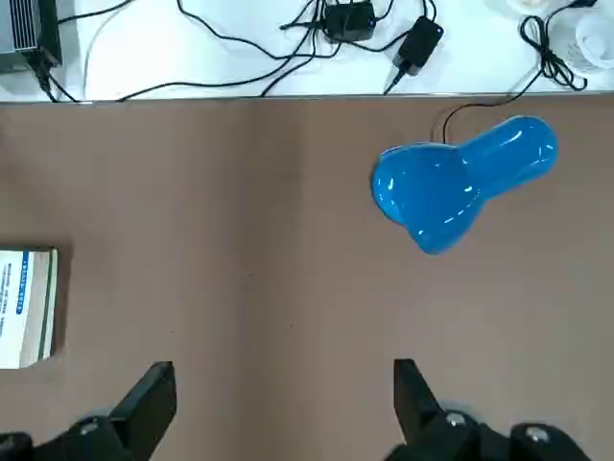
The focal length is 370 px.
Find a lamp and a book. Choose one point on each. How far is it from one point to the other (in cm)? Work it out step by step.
Lamp: pixel (432, 187), depth ≈ 30.7 cm
Book: pixel (29, 271), depth ≈ 54.3 cm
Offset across the image ≈ 52.2 cm
Depth offset = 54.3 - 30.7 = 23.6 cm
Total distance = √(offset across the image² + depth offset²) = √(52.2² + 23.6²) = 57.3 cm
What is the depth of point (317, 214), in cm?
61.2
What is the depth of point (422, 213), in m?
0.31
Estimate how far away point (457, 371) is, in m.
0.60
